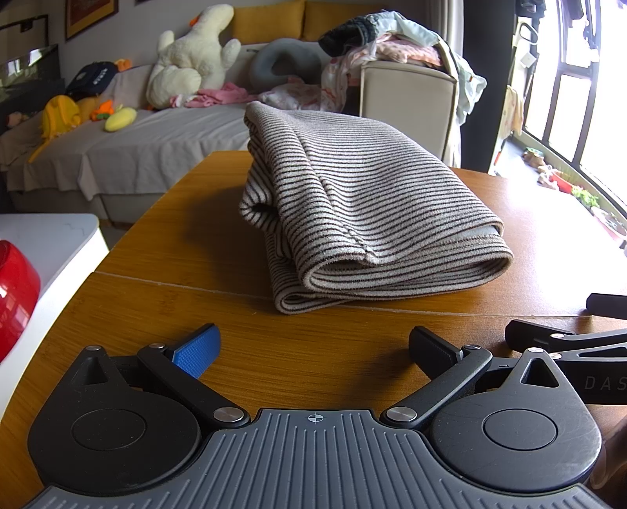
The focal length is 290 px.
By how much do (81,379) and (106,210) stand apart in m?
1.291

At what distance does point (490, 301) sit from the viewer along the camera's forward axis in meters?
0.178

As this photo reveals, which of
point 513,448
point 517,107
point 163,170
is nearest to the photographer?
point 513,448

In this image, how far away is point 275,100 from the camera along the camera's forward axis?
83.2 cm

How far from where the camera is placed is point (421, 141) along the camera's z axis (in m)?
0.682

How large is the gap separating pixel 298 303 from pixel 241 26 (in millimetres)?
1555

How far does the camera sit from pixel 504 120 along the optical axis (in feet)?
3.982

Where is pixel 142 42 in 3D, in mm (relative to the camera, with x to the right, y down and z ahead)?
(-1089, -1373, 1236)

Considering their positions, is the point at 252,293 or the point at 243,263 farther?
the point at 243,263

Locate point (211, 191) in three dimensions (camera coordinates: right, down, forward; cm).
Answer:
(-10.8, -7.2, 29.3)

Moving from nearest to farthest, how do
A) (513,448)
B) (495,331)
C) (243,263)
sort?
(513,448), (495,331), (243,263)

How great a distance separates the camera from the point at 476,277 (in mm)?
182

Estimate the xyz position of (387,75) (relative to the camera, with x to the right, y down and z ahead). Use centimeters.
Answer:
(17.9, -44.7, 60.0)

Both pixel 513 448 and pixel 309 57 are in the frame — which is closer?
pixel 513 448

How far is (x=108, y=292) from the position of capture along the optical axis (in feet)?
0.581

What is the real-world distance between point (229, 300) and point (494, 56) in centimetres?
133.6

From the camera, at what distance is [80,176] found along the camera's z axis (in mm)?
913

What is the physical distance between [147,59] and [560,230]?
6.853 feet

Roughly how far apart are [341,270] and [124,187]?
1119 mm

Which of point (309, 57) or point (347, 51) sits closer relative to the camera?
point (347, 51)

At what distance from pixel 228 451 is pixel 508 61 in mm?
1432

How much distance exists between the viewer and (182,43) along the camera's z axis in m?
1.014

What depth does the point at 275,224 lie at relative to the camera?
0.548 ft
